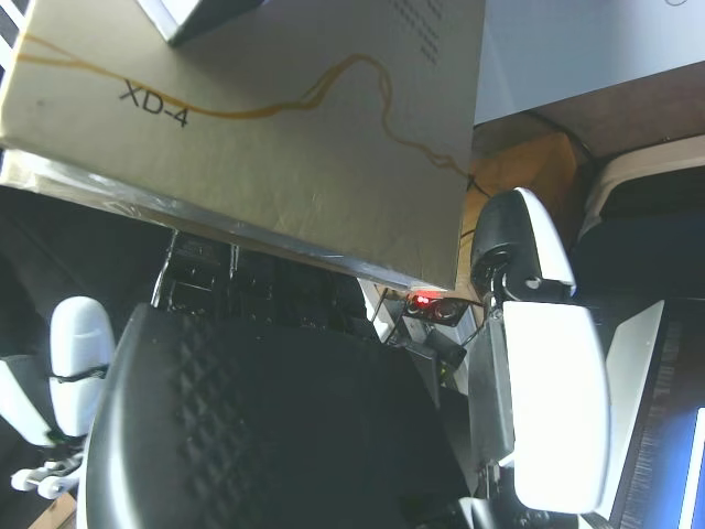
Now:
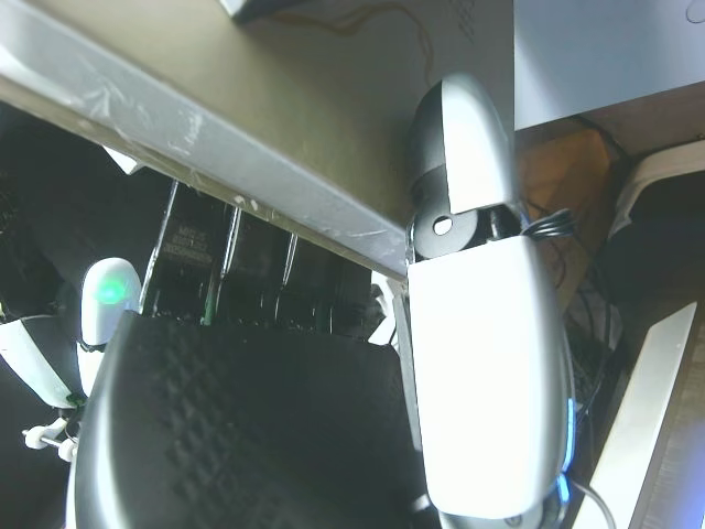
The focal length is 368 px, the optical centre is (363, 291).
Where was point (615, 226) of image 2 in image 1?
[585, 226]
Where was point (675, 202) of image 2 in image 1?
[643, 203]
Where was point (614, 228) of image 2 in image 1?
[584, 228]
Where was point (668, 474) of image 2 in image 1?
[644, 472]
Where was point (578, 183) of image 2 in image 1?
[549, 184]
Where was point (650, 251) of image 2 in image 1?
[619, 251]
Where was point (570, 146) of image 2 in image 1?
[540, 147]
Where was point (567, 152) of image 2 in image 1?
[538, 153]
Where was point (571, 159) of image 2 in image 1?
[542, 159]
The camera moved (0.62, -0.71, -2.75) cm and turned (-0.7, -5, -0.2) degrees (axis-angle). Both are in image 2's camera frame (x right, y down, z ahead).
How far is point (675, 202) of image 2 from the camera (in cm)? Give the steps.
Same point in image 1: (643, 203)
Lens distortion: too large to triangulate
Depth ≈ 54.9 cm
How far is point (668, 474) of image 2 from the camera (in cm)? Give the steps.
Same point in image 1: (644, 472)
Lens distortion: too large to triangulate
Depth ≈ 43.2 cm
